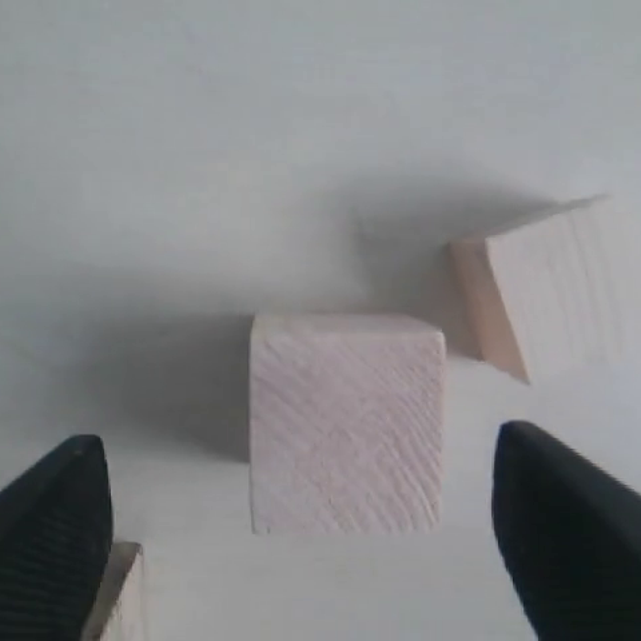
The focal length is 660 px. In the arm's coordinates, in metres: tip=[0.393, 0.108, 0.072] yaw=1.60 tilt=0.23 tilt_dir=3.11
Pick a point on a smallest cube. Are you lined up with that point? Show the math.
Smallest cube: at (347, 386)
Where the gripper would land: (291, 410)
Gap right in the picture: about 0.013 m
Gap up in the picture: about 0.007 m
Picture right, in the arm's axes = (cos(yaw), sin(yaw)) = (cos(1.60), sin(1.60)) = (-0.029, 1.000)
Picture up, in the arm's axes = (-sin(yaw), cos(yaw)) = (-1.000, -0.029)
Move = gap right * picture right + gap up * picture up = 0.013 * (-0.029, 1.000) + 0.007 * (-1.000, -0.029) = (-0.007, 0.013) m
Target = tip + move = (0.393, 0.108) + (-0.007, 0.013) = (0.386, 0.121) m
Distance to move = sqrt((-0.007)^2 + 0.013^2) = 0.015 m
Lined up (within 0.02 m)? 0.015 < 0.02, so yes
